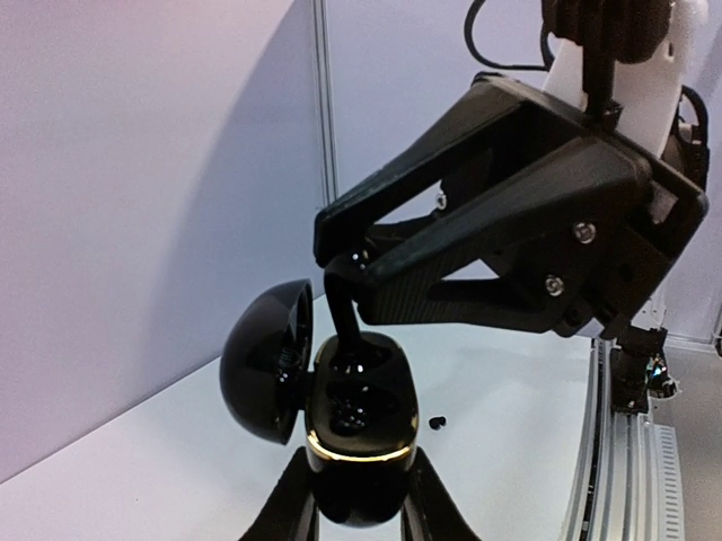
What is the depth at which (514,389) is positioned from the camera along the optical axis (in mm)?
609

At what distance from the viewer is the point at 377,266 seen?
85 millimetres

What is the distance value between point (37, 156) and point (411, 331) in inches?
30.96

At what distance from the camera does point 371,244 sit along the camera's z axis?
0.323ft

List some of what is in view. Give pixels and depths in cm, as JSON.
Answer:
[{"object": "held earbud", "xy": [342, 318], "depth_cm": 9.5}, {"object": "glossy black charging case", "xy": [361, 400], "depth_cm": 7.9}]

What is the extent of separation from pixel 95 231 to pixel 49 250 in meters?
0.087

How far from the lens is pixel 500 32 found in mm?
688

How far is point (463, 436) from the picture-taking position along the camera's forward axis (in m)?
0.519

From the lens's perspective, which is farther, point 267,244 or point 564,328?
point 267,244

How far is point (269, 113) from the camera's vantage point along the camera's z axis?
2.690 feet

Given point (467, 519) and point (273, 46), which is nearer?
point (467, 519)

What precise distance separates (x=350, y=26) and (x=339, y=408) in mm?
1017

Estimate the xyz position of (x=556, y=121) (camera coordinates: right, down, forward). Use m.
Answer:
(0.060, -0.044, 0.101)

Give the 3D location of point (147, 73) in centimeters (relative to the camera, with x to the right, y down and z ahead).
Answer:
(-36.8, -33.5, 54.7)

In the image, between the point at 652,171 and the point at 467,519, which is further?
the point at 467,519

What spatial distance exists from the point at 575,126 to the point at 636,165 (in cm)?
2.2

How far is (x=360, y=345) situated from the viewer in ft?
0.306

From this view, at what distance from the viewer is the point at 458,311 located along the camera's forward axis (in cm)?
9.8
